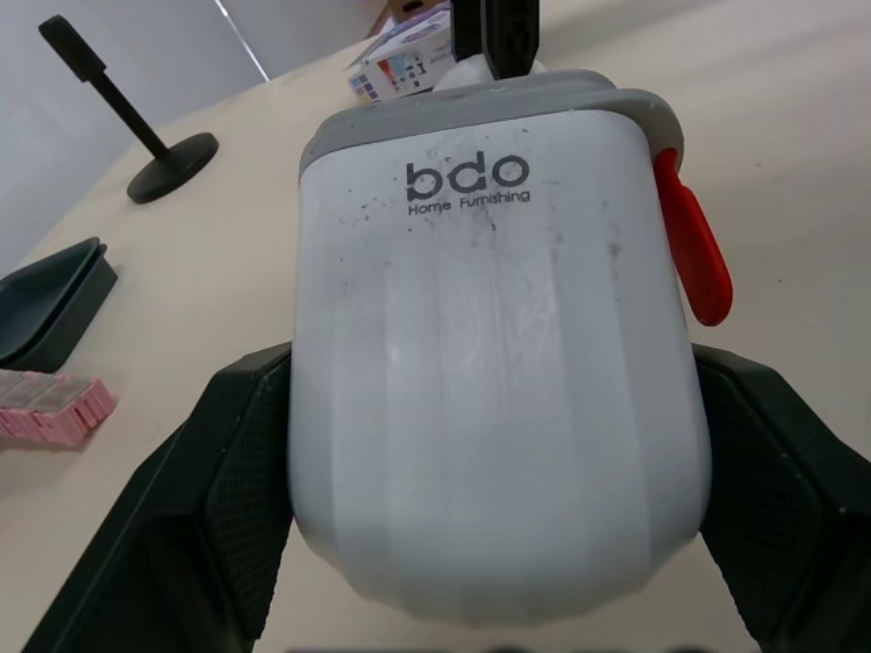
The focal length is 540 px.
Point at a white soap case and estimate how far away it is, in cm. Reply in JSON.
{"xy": [493, 299], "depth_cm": 7.2}
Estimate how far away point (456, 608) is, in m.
0.07
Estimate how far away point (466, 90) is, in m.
0.09
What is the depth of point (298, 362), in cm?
8.0
